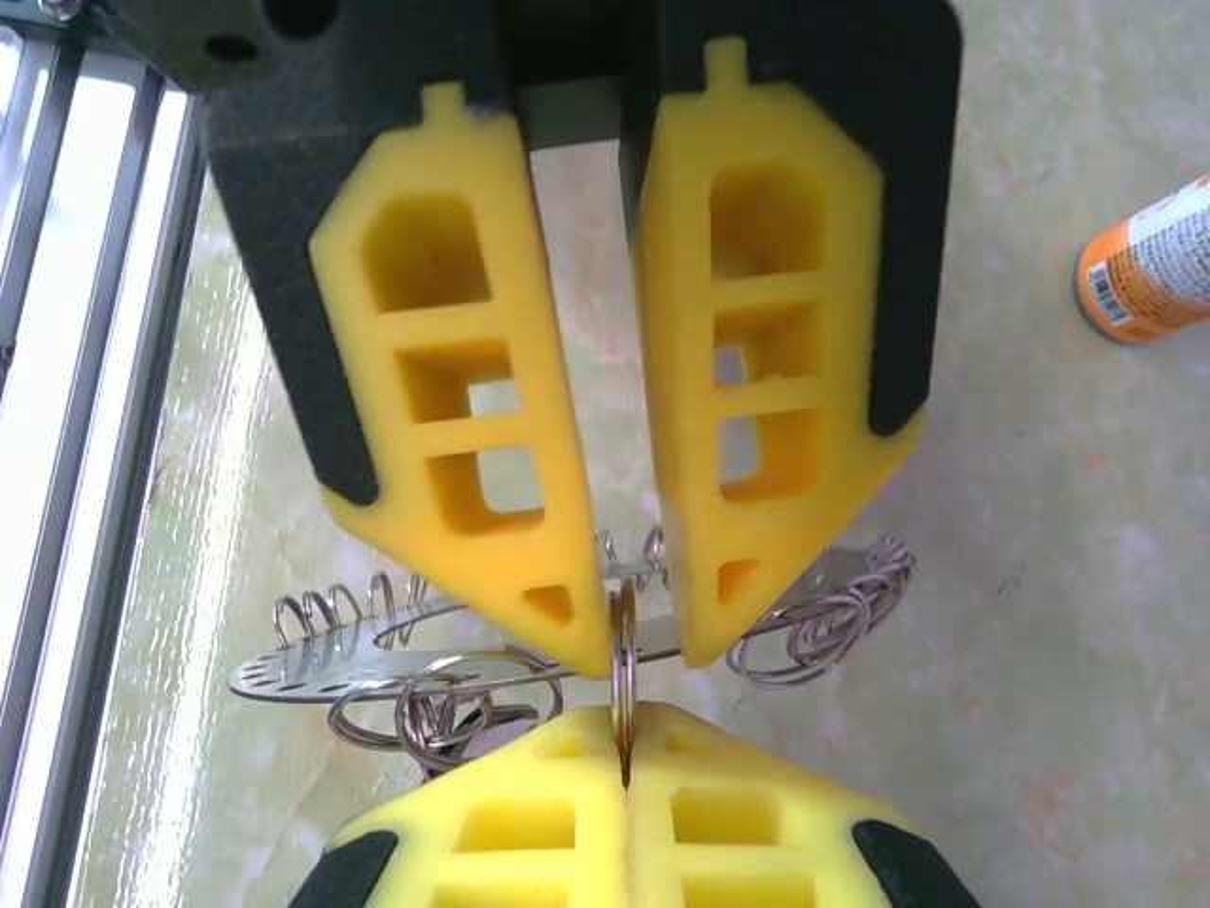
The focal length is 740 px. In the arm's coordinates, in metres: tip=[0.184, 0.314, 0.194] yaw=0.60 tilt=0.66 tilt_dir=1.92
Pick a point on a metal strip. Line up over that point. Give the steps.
Metal strip: pixel (51, 123)
Going straight down, the gripper lands at: (527, 658)
Error right in the image ≈ -0.176 m
Error up in the image ≈ 0.197 m
Image right, in the arm's axes = (cos(yaw), sin(yaw)) = (cos(0.60), sin(0.60)) = (0.825, 0.565)
Image up, in the arm's axes = (-sin(yaw), cos(yaw)) = (-0.565, 0.825)
Move = error right × image right + error up × image up = -0.176 × (0.825, 0.565) + 0.197 × (-0.565, 0.825) = (-0.257, 0.063) m
Goal = tip + move = (0.184, 0.314) + (-0.257, 0.063) = (-0.073, 0.377) m
Length of the move = √((-0.257)² + 0.063²) = 0.265 m
Lined up before the move (within 0.02 m)? 0.265 ≥ 0.02, so no
